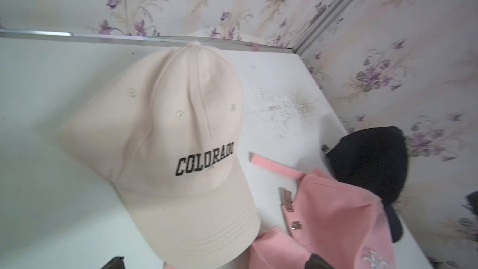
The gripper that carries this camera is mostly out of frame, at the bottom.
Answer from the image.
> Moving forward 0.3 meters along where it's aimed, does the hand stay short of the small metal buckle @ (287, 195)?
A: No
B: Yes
A: No
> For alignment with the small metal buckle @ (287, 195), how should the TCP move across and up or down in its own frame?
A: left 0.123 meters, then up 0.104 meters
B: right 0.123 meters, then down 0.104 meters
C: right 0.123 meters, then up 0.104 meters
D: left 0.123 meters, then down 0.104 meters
B: right 0.123 meters, then down 0.104 meters
